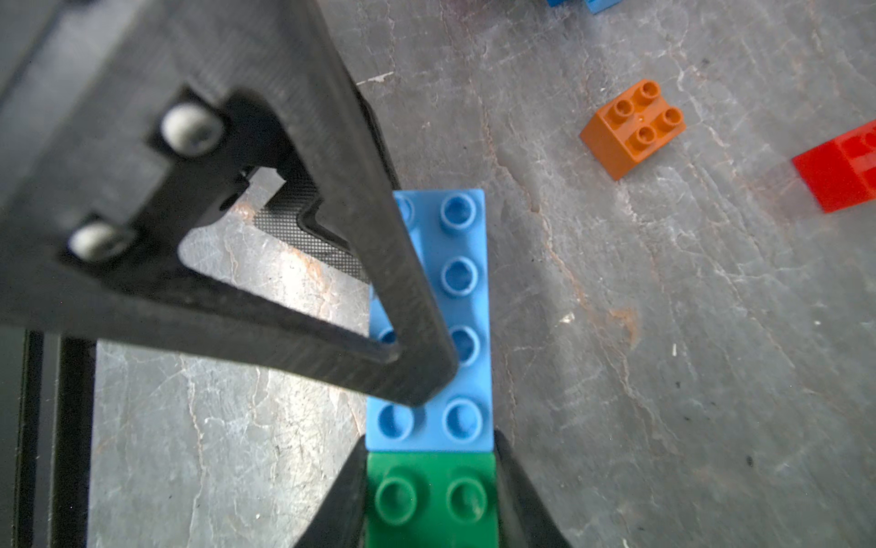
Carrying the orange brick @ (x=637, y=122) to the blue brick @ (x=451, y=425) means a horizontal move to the left in the frame.
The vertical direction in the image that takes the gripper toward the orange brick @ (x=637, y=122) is up.
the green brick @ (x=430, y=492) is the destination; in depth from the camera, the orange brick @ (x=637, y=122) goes closer
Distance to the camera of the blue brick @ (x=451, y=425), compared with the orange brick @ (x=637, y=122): closer.
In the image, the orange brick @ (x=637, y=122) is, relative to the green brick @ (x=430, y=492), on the right.
